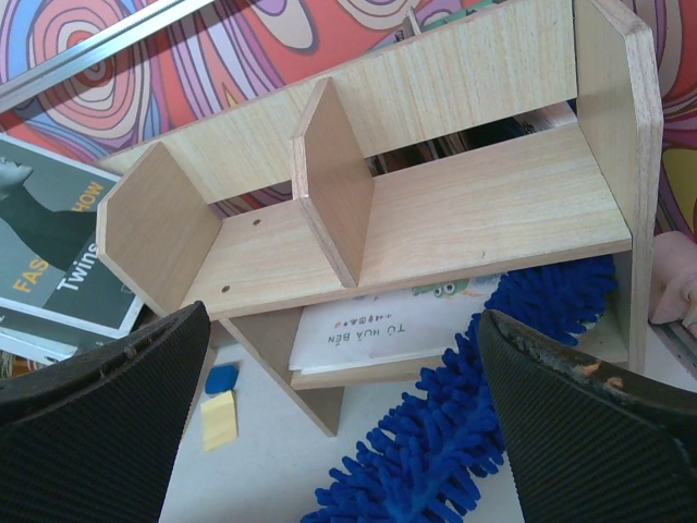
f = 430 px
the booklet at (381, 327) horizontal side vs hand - right
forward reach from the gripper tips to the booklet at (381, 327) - 15.0 cm
